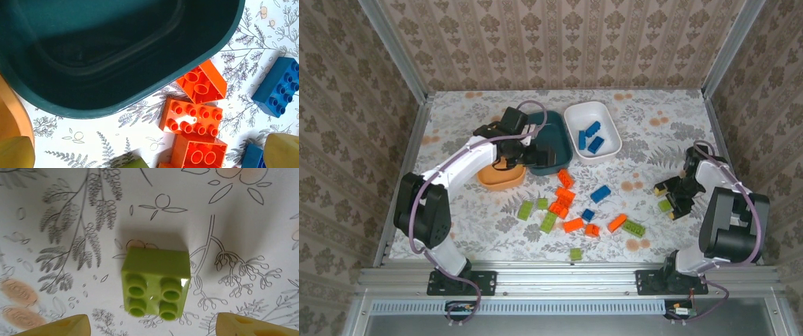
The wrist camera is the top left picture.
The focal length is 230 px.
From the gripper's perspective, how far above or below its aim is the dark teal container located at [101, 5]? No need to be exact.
28 millimeters up
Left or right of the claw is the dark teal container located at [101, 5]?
Left
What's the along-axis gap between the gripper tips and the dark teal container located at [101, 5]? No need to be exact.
About 120 millimeters
